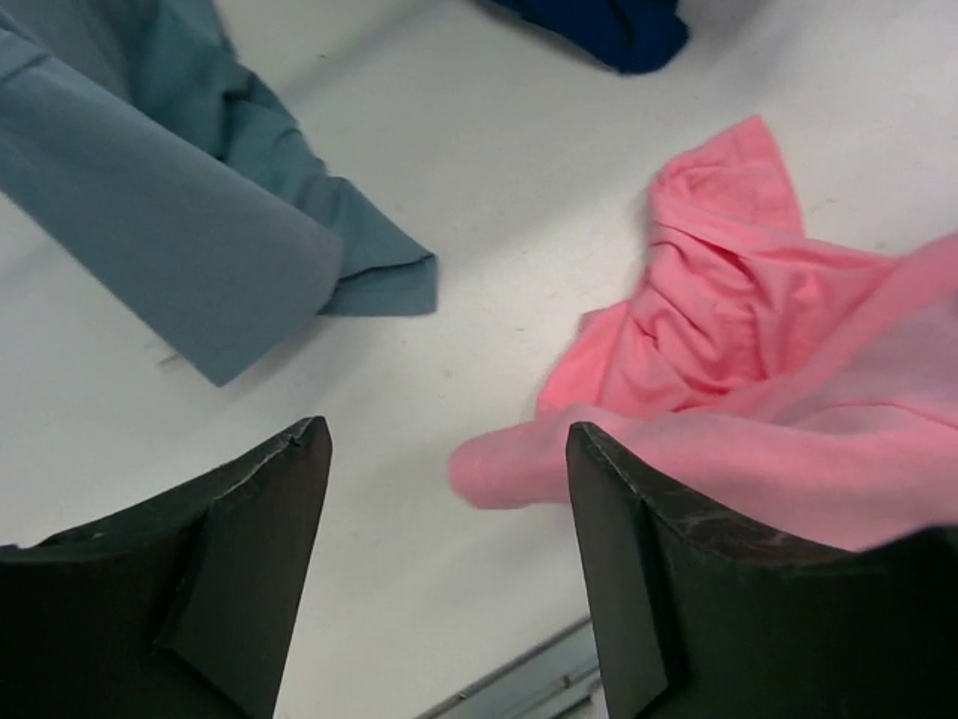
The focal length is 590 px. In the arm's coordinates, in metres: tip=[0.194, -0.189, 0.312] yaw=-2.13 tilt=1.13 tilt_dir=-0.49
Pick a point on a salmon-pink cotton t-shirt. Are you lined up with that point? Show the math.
Salmon-pink cotton t-shirt: pixel (749, 376)
Going straight down, the gripper lands at: (525, 484)
Error right in the picture ≈ 0.159 m
Error up in the picture ≈ 0.071 m
Picture right, in the arm's axes = (cos(yaw), sin(yaw)) = (cos(-2.13), sin(-2.13)) = (-0.531, -0.848)
Picture up, in the arm's axes = (-sin(yaw), cos(yaw)) = (0.848, -0.531)
Move = error right × picture right + error up × picture up = 0.159 × (-0.531, -0.848) + 0.071 × (0.848, -0.531) = (-0.024, -0.173) m
Goal = tip + move = (0.194, -0.189) + (-0.024, -0.173) = (0.170, -0.362) m
Length of the move = √((-0.024)² + (-0.173)²) = 0.175 m
Lined up (within 0.02 m)? 0.175 ≥ 0.02, so no
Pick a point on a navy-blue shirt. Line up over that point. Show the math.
Navy-blue shirt: pixel (599, 23)
Going straight down, the gripper lands at: (525, 484)
Error right in the picture ≈ 0.072 m
Error up in the picture ≈ 0.356 m
Picture right, in the arm's axes = (cos(yaw), sin(yaw)) = (cos(-2.13), sin(-2.13)) = (-0.531, -0.848)
Picture up, in the arm's axes = (-sin(yaw), cos(yaw)) = (0.848, -0.531)
Move = error right × picture right + error up × picture up = 0.072 × (-0.531, -0.848) + 0.356 × (0.848, -0.531) = (0.264, -0.250) m
Goal = tip + move = (0.194, -0.189) + (0.264, -0.250) = (0.458, -0.439) m
Length of the move = √(0.264² + (-0.250)²) = 0.364 m
Lined up before the move (within 0.02 m)? 0.364 ≥ 0.02, so no
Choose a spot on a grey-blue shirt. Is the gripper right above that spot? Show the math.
Grey-blue shirt: pixel (166, 196)
Going straight down, the gripper lands at: (525, 484)
Error right in the picture ≈ -0.148 m
Error up in the picture ≈ 0.122 m
Picture right, in the arm's axes = (cos(yaw), sin(yaw)) = (cos(-2.13), sin(-2.13)) = (-0.531, -0.848)
Picture up, in the arm's axes = (-sin(yaw), cos(yaw)) = (0.848, -0.531)
Move = error right × picture right + error up × picture up = -0.148 × (-0.531, -0.848) + 0.122 × (0.848, -0.531) = (0.182, 0.061) m
Goal = tip + move = (0.194, -0.189) + (0.182, 0.061) = (0.376, -0.128) m
Length of the move = √(0.182² + 0.061²) = 0.192 m
Lined up (within 0.02 m)? 0.192 ≥ 0.02, so no
